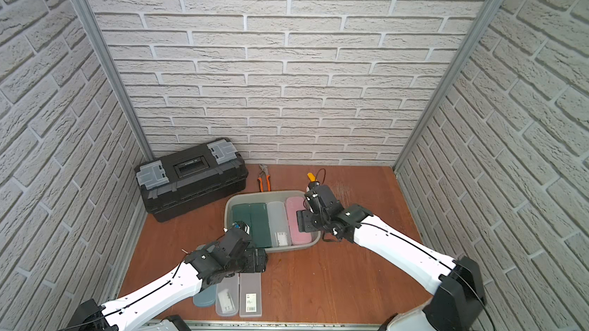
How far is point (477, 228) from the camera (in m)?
0.802
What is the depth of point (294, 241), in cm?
94.4
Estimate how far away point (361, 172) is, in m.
1.228
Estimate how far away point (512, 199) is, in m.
0.686
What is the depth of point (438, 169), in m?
0.985
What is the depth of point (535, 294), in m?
0.633
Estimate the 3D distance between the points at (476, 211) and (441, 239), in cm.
20.4
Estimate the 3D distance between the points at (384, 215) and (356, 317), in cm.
43.8
